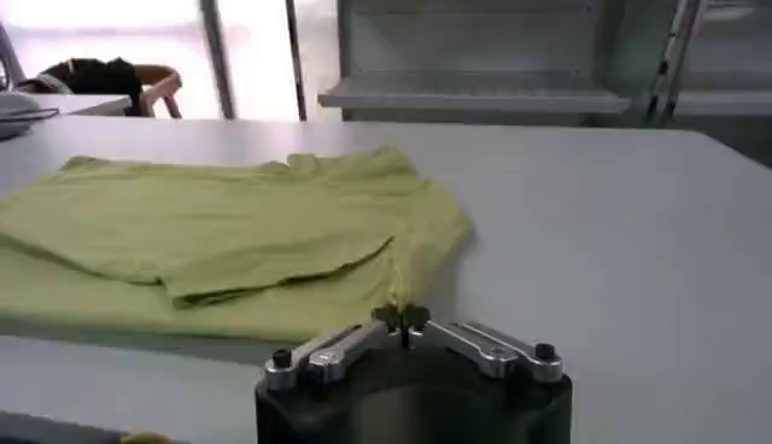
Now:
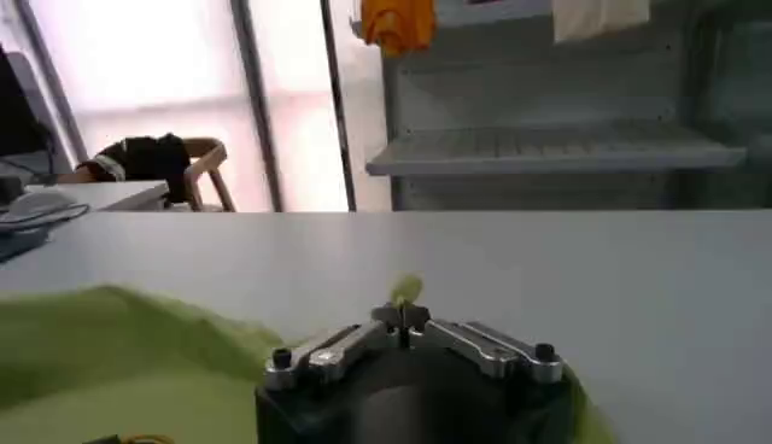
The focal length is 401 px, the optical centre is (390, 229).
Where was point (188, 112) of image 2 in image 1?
[139, 39]
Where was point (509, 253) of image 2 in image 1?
[415, 146]
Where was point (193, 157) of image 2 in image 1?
[146, 84]
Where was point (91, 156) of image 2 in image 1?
[30, 74]
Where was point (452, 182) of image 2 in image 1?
[399, 121]
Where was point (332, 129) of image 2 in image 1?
[287, 62]
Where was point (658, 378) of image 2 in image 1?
[480, 198]
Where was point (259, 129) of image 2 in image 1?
[214, 60]
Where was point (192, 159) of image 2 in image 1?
[144, 87]
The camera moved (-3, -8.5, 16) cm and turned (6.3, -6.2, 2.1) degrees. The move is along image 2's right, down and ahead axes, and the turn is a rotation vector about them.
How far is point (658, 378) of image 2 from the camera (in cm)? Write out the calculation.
Same point in image 1: (480, 198)
Lens distortion: small
Corrected for the turn = (480, 198) rotated by (-6.3, 6.2, -2.1) degrees = (526, 238)
Disparity in y = 238 - 378 = -140 px
Pixels from centre = 238 - 229 = 9 px
Depth = (focal length · move down - pixels from centre · move ahead) / disparity = (401 · (-8.5) - 9 · 16) / (-140) = (-3408.5 - 144) / (-140) = -3552.5 / (-140) = 25.4 cm
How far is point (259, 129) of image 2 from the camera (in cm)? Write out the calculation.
Same point in image 1: (214, 60)
Lens distortion: small
Corrected for the turn = (214, 60) rotated by (-6.3, 6.2, -2.1) degrees = (264, 121)
Disparity in y = 121 - 129 = -8 px, too small to triangulate
Depth ≈ 186.5 cm
